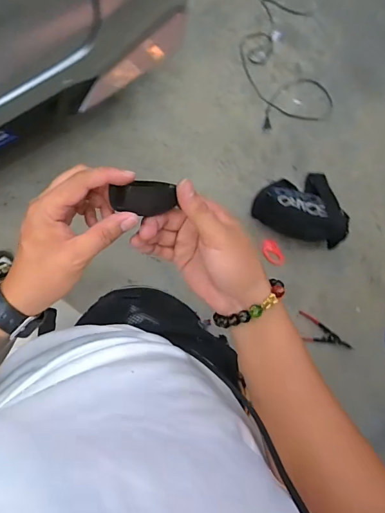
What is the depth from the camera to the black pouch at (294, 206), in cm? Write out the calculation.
Edge pixels: (251, 215), (348, 215)
Actual size across the line of sight ~ 34.2 cm
Size in pixels = 348 - 251 = 97 px
Focal length ~ 400 px
Distance = focal length * actual size / size in pixels = 400 * 34.2 / 97 = 141.0 cm
